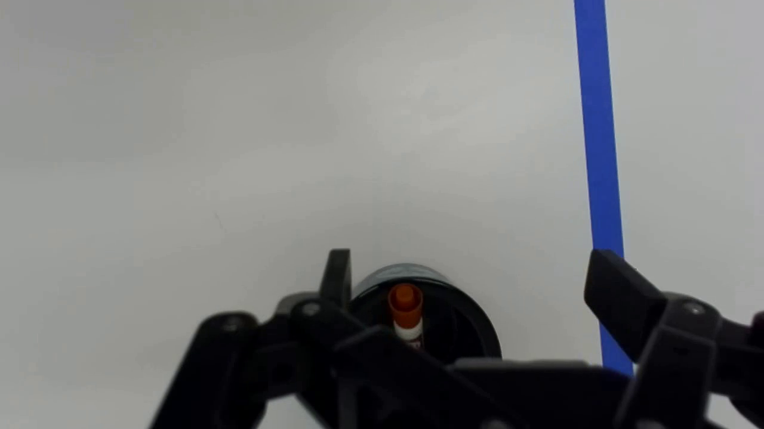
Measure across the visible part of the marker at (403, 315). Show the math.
Actual size ~ 1.6 cm
Edges: (392, 315), (421, 315)
Apparent size = 421 - 392 = 29 px
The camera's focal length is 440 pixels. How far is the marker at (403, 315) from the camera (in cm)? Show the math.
Distance = focal length * actual size / apparent size = 440 * 1.6 / 29 = 24.3 cm
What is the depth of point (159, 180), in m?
0.343
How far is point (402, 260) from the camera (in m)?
0.347
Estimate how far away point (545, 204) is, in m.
0.346
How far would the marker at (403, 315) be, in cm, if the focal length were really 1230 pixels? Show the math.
Distance = focal length * actual size / apparent size = 1230 * 1.6 / 29 = 67.9 cm
